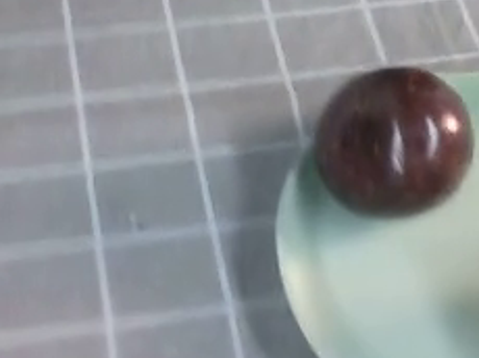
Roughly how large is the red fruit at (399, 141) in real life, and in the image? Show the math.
True size ≈ 6.5 cm
Edge pixels: (314, 151), (471, 133)
Size in pixels = √((471 - 314)² + (151 - 133)²) = 158 px
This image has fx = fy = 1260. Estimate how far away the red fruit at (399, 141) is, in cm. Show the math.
Depth = focal length · true size / size in pixels = 1260 · 6.5 / 158 = 51.8 cm
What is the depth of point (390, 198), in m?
0.519
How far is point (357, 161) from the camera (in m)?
0.516
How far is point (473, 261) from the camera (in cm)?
53.3
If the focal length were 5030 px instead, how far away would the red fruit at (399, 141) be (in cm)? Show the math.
Depth = focal length · true size / size in pixels = 5030 · 6.5 / 158 = 206.9 cm
